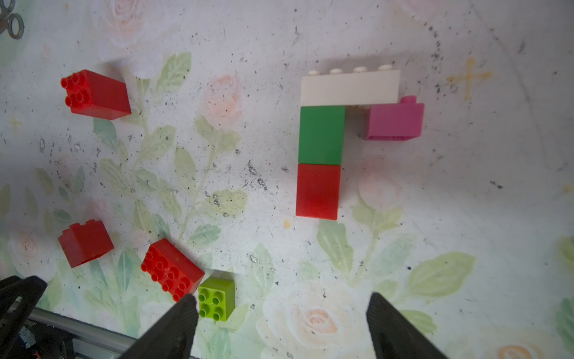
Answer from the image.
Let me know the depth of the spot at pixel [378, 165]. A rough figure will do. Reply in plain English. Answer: Relative to the camera, the spot at pixel [378, 165] sits at a depth of 7 in.
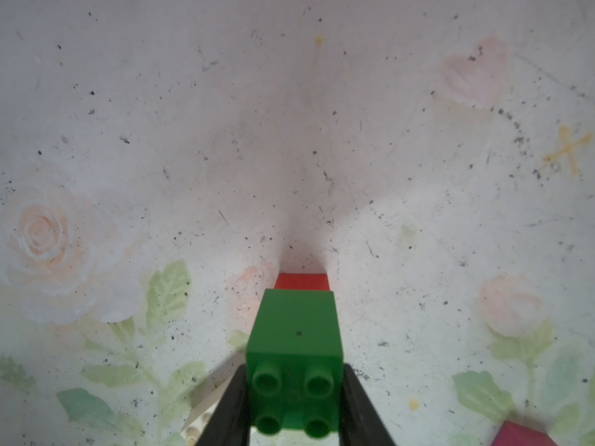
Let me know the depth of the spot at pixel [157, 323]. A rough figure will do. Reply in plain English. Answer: Relative to the camera, the spot at pixel [157, 323] sits at a depth of 7 in.
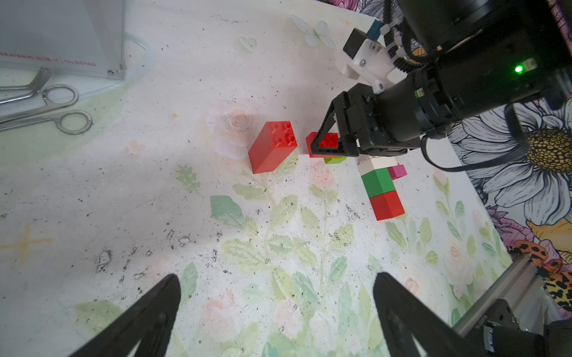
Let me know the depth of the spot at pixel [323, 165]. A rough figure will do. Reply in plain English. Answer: Relative to the camera, the spot at pixel [323, 165] sits at a depth of 13 in.
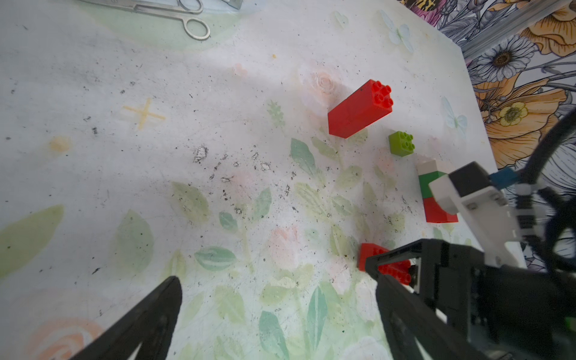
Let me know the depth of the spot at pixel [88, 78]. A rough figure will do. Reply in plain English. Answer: Relative to the camera, the spot at pixel [88, 78] sits at a depth of 7 in.
